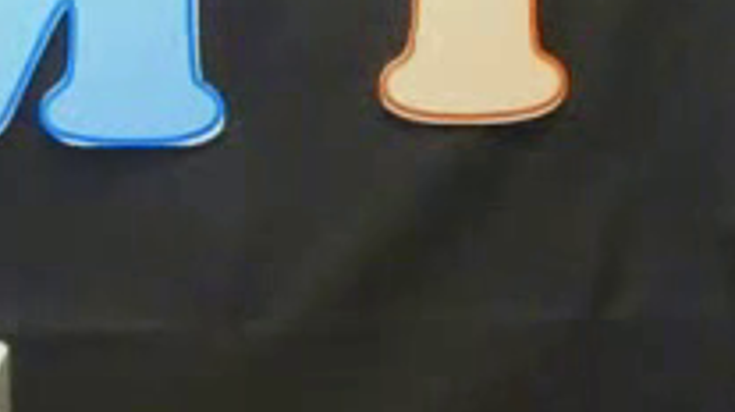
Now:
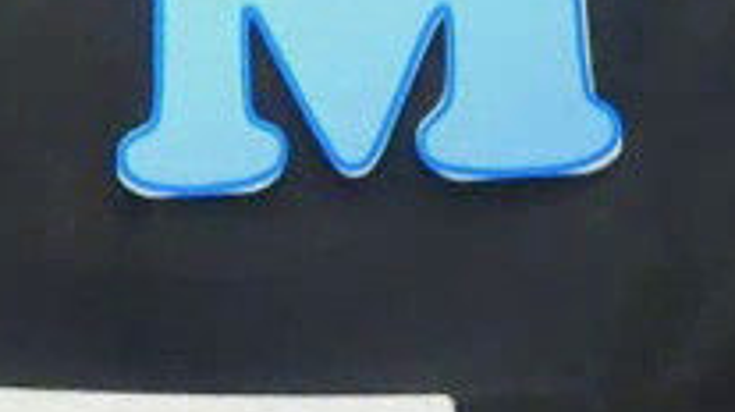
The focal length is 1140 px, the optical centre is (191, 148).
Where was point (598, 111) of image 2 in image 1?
[204, 94]
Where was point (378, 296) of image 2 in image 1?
[7, 241]
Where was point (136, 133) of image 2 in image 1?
out of view
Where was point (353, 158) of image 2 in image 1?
out of view
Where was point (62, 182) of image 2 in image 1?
out of view
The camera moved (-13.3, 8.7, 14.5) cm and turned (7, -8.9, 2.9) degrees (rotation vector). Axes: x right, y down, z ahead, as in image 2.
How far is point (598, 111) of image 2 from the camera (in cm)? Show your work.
Same point in image 1: (204, 94)
Lens distortion: too large to triangulate
Depth by eye ≈ 73.6 cm
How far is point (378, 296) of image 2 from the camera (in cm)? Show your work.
Same point in image 1: (7, 241)
Lens distortion: too large to triangulate
Depth by eye ≈ 74.7 cm
